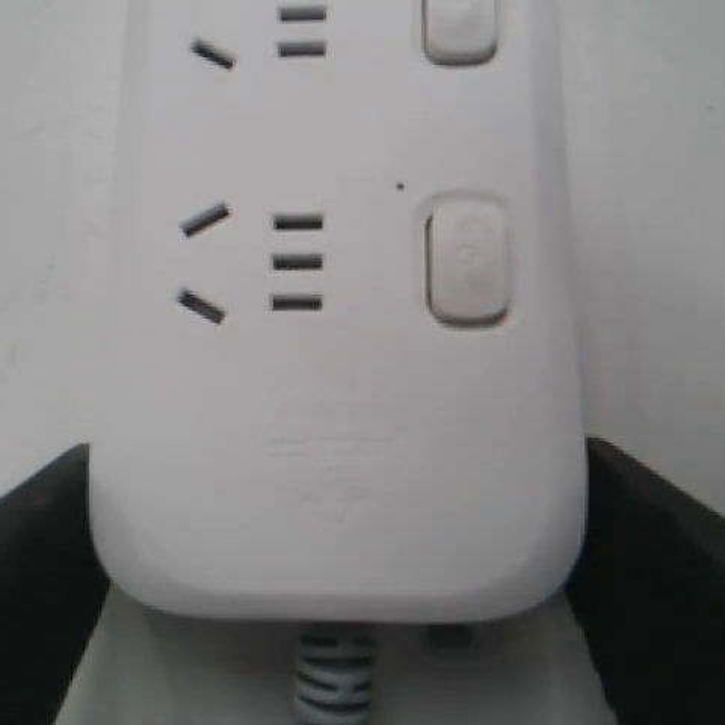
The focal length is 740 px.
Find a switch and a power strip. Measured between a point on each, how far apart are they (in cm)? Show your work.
Switch: pixel (467, 256), depth ≈ 11.0 cm
Power strip: pixel (340, 437), depth ≈ 10.5 cm
Gap across the image ≈ 3.2 cm
Depth gap = 11.0 − 10.5 = 0.5 cm
Distance = √(gap across the image² + depth gap²) = √(3.2² + 0.5²) = 3.2 cm
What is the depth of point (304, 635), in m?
0.111
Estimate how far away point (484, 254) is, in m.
0.110
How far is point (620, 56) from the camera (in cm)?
14.7
